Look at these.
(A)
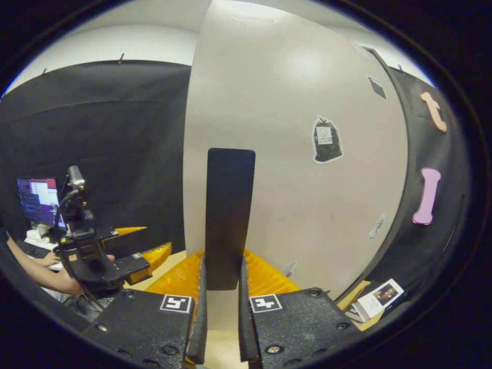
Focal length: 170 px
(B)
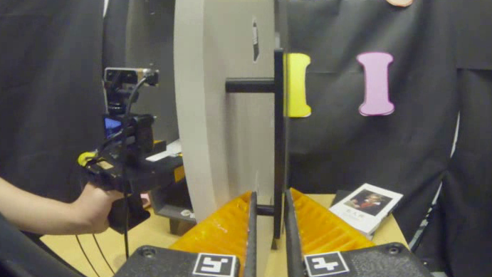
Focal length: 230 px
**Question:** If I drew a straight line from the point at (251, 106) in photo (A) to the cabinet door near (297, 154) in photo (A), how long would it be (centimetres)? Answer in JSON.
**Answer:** {"answer_cm": 6.9}

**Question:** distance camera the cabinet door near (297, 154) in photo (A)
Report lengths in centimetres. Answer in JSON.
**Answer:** {"answer_cm": 15.1}

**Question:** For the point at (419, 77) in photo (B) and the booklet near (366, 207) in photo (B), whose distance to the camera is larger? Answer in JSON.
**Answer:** {"answer": "point at (419, 77) in photo (B)"}

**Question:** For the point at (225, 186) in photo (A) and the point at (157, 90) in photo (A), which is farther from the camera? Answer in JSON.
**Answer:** {"answer": "point at (157, 90) in photo (A)"}

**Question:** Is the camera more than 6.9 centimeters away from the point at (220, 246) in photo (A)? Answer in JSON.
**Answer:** {"answer": true}

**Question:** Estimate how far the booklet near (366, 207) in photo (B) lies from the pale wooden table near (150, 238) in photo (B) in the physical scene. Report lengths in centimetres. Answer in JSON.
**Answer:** {"answer_cm": 69.5}

